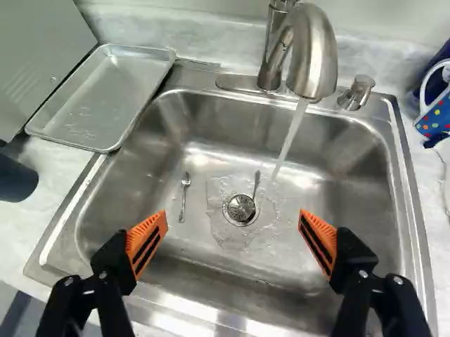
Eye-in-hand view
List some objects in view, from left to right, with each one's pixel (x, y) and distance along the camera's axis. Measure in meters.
metal baking tray: [101, 102], 0.401 m
metal spoon: [185, 182], 0.538 m
stainless steel sink: [233, 259], 0.457 m
metal faucet: [313, 69], 0.165 m

